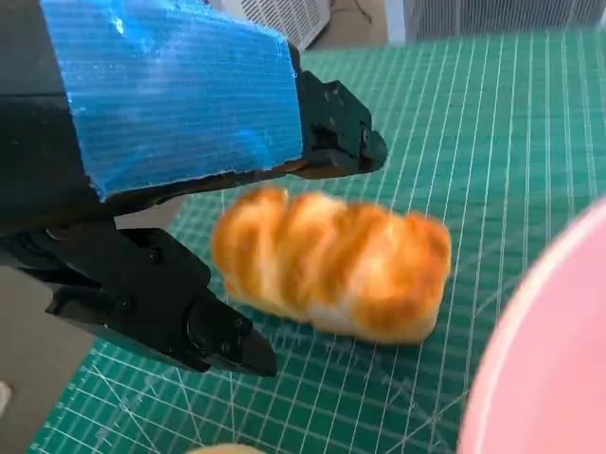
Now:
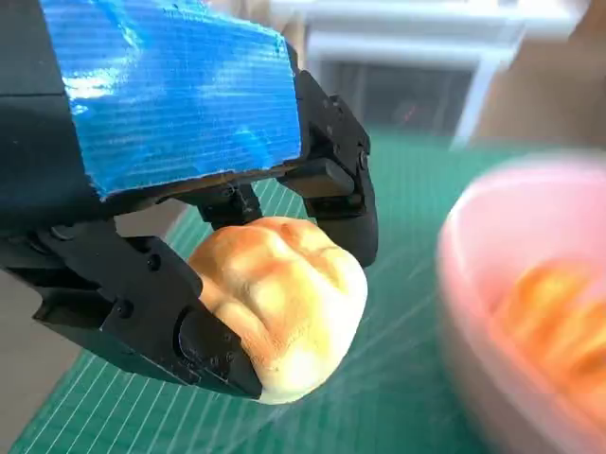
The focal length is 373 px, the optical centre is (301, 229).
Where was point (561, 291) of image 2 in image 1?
out of view
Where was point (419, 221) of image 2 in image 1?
[498, 211]
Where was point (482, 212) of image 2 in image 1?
[595, 288]
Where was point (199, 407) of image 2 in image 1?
out of view
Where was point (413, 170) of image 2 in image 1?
[495, 110]
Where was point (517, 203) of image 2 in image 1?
out of view
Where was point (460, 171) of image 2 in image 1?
[587, 97]
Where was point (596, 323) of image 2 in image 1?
out of view
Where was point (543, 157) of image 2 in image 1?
out of view
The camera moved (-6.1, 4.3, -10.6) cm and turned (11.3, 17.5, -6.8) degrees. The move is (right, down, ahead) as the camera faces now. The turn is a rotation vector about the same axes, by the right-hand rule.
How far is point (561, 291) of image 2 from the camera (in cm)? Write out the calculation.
In image 1: out of view, so can't triangulate
Estimated depth: about 18.2 cm
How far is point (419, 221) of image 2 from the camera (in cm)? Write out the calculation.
In image 1: (498, 211)
Lens distortion: small
Without the rotation = (498, 211) rotated by (-11.3, -17.5, 6.8) degrees = (367, 299)
Disparity in y = 299 - 221 = 78 px
Pixels from centre = 299 - 229 = 70 px
Depth = (focal length * move down - pixels from centre * move ahead) / disparity = (373 * 4.3 - 70 * (-10.6)) / 78 = (1603.9 - (-742)) / 78 = 2345.9 / 78 = 30.1 cm
